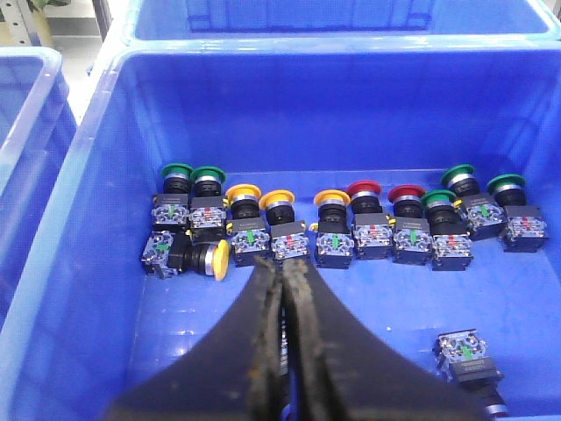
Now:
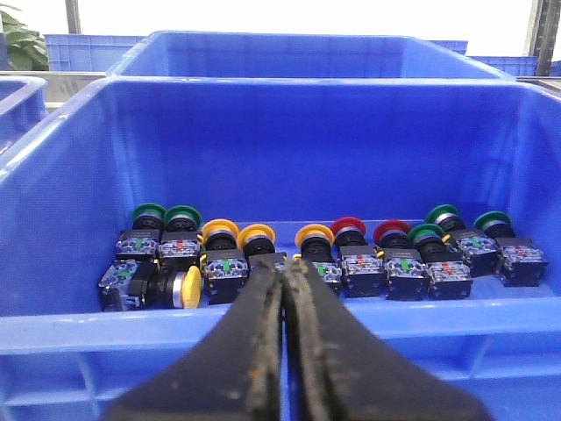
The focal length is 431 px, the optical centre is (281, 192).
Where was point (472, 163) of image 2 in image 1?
[498, 122]
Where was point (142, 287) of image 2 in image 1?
[179, 260]
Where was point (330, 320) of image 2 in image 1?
on the gripper
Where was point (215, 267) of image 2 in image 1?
[240, 238]
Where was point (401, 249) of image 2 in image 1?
[411, 218]
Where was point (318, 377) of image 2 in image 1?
on the gripper
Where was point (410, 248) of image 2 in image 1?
[421, 217]
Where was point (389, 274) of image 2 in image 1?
[397, 246]
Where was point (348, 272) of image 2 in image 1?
[360, 243]
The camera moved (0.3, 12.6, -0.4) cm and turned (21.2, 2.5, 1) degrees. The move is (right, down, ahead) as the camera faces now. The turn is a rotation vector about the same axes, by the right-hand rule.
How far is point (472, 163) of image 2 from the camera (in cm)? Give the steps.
Same point in image 1: (498, 122)
Lens distortion: small
Without the rotation = (498, 122) rotated by (-21.2, -2.5, -1) degrees = (476, 280)
Parallax in y = 280 − 163 = 117 px
Pixels from centre = 280 − 192 = 88 px
Depth = (focal length × move down − pixels from centre × move ahead) ÷ parallax = (431 × 12.6 − 88 × (-0.4)) ÷ 117 = (5430.6 − (-35.2)) ÷ 117 = 5465.8 ÷ 117 = 46.7 cm
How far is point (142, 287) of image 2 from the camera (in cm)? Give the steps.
Same point in image 1: (179, 260)
Lens distortion: small
Without the rotation = (179, 260) rotated by (-21.2, -2.5, -1) degrees = (145, 447)
Parallax in y = 447 − 287 = 160 px
Pixels from centre = 447 − 192 = 255 px
Depth = (focal length × move down − pixels from centre × move ahead) ÷ parallax = (431 × 12.6 − 255 × (-0.4)) ÷ 160 = (5430.6 − (-102)) ÷ 160 = 5532.6 ÷ 160 = 34.6 cm
